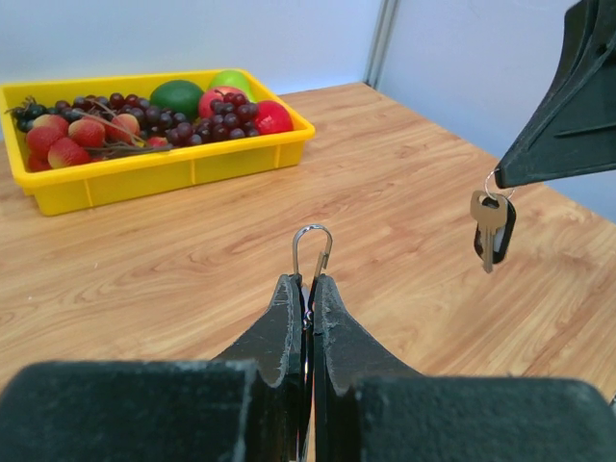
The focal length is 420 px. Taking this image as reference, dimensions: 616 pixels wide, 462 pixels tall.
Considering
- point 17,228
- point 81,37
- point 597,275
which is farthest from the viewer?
point 81,37

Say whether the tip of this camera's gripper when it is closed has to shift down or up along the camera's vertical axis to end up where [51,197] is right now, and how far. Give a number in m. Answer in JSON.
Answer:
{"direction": "up", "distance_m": 0.055}

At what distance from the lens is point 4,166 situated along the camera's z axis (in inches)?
20.88

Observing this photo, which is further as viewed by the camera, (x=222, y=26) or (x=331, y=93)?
(x=331, y=93)

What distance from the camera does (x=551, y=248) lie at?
0.57m

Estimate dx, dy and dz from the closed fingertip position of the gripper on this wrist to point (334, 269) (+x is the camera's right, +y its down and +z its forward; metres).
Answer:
(0.030, 0.026, 0.324)

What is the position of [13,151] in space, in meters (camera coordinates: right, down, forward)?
(-0.319, -0.086, 0.452)

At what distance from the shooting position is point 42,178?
0.43 m

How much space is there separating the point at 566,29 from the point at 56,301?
455mm

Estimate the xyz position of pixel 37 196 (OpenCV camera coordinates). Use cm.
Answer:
(-29.1, -3.7, 44.7)

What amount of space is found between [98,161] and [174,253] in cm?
14.9

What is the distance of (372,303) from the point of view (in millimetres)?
443

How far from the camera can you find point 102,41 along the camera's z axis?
24.03 inches

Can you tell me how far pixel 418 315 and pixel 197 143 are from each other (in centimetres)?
34.2

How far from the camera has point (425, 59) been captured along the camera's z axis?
0.89m

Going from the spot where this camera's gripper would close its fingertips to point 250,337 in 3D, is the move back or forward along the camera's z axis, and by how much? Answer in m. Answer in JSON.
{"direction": "back", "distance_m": 0.059}

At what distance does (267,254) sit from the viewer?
476mm

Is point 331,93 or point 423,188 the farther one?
point 331,93

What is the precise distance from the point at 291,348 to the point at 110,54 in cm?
68.0

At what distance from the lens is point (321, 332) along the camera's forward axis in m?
0.09

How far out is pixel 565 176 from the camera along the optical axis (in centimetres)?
22.5

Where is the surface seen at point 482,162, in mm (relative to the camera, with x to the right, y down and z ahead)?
(313, -123, 740)

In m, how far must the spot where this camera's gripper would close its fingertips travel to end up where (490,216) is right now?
0.14

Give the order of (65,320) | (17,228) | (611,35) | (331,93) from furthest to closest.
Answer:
(331,93)
(17,228)
(65,320)
(611,35)

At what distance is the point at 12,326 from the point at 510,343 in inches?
18.69

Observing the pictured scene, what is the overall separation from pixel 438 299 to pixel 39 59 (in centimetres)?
61.4

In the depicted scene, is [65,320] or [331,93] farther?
[331,93]
